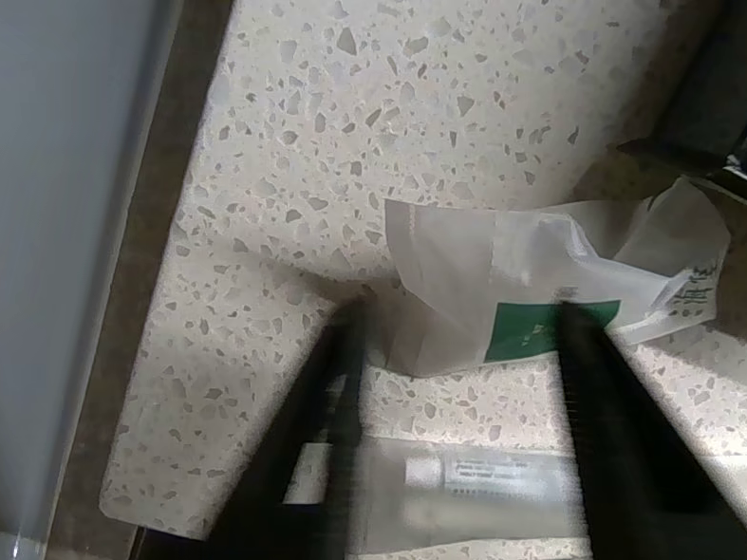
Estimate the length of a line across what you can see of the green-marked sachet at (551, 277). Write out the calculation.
True size ≈ 8.6 cm
Opposite edges: (377, 291), (722, 264)
Size in pixels = sqrt((722 - 377)^2 + (291 - 264)^2) = 346 px
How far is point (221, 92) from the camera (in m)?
0.147
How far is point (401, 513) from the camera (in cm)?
18.6
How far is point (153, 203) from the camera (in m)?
0.395
